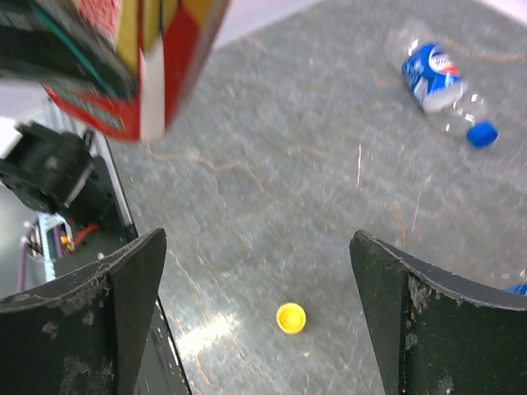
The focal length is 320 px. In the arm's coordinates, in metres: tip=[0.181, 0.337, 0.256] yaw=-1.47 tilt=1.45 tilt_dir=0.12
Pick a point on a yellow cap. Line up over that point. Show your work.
Yellow cap: pixel (290, 314)
Where the gripper would land: (292, 330)
Gap right in the picture ~ -0.001 m
Gap up in the picture ~ 0.015 m
Picture right, in the arm's axes = (cos(yaw), sin(yaw)) = (cos(-1.47), sin(-1.47)) = (0.101, -0.995)
Picture up, in the arm's axes = (-sin(yaw), cos(yaw)) = (0.995, 0.101)
Move = gap right * picture right + gap up * picture up = -0.001 * (0.101, -0.995) + 0.015 * (0.995, 0.101) = (0.015, 0.003) m
New position = tip + move = (0.181, 0.337) + (0.015, 0.003) = (0.196, 0.340) m
Distance to move = sqrt(0.015**2 + 0.003**2) = 0.015 m
Already lined up (within 0.02 m)? 0.015 < 0.02, so yes
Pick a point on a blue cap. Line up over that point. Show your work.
Blue cap: pixel (482, 135)
Where the gripper would land: (292, 330)
Gap right in the picture ~ 0.247 m
Gap up in the picture ~ 0.204 m
Picture right, in the arm's axes = (cos(yaw), sin(yaw)) = (cos(-1.47), sin(-1.47)) = (0.101, -0.995)
Picture up, in the arm's axes = (-sin(yaw), cos(yaw)) = (0.995, 0.101)
Move = gap right * picture right + gap up * picture up = 0.247 * (0.101, -0.995) + 0.204 * (0.995, 0.101) = (0.228, -0.225) m
New position = tip + move = (0.181, 0.337) + (0.228, -0.225) = (0.409, 0.112) m
Distance to move = sqrt(0.228**2 + (-0.225)**2) = 0.320 m
Already lined up (within 0.02 m)? 0.320 >= 0.02, so no
